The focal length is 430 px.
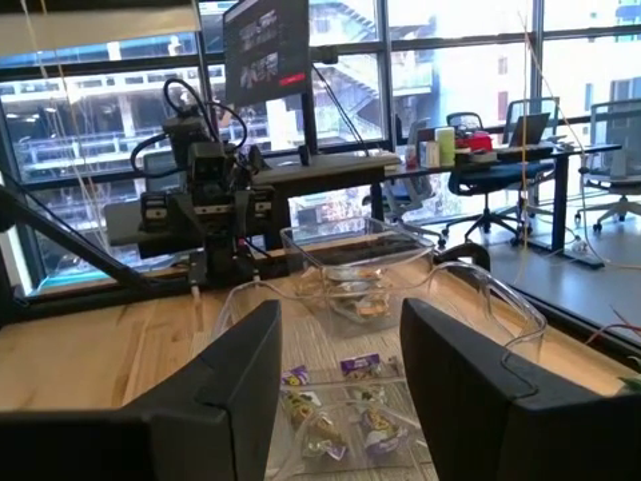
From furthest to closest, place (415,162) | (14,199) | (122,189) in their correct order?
(122,189)
(415,162)
(14,199)

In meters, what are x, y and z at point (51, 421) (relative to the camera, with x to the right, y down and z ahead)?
(-0.022, 0.015, 0.034)

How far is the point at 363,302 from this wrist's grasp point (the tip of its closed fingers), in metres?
0.459

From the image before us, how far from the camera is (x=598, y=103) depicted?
4.012m

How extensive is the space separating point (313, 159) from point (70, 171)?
2852mm

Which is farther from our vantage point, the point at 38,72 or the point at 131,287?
the point at 38,72

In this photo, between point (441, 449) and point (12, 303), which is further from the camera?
point (12, 303)

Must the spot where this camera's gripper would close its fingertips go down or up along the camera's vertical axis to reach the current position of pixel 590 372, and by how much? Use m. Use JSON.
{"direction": "down", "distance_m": 0.110}

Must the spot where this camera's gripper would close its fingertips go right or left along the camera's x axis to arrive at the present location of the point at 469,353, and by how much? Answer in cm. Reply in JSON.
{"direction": "right", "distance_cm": 2.0}

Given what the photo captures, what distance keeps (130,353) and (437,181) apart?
3.463 meters

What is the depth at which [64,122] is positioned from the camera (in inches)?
128.88

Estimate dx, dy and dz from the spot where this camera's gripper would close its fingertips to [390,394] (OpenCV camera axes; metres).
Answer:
(0.058, 0.121, 0.285)

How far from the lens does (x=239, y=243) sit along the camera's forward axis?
2.688ft

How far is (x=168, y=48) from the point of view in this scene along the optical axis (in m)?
3.358

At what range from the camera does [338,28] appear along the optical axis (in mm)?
3486

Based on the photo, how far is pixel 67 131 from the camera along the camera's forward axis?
3.289m

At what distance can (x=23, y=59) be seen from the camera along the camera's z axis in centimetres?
312.1

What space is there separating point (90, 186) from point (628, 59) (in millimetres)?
4841

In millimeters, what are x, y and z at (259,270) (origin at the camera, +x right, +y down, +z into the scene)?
(-110, 54, 775)

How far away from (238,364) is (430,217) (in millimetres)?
3835

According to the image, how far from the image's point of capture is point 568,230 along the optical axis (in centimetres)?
344.7

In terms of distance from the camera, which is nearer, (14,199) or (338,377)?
(338,377)

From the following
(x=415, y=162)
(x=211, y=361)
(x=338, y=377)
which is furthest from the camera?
(x=415, y=162)

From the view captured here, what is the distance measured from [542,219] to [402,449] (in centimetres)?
384.1

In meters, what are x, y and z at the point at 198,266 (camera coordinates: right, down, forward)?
(-0.229, 0.049, 0.803)

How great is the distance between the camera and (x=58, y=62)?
3.121 metres

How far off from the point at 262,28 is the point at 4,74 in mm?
2955
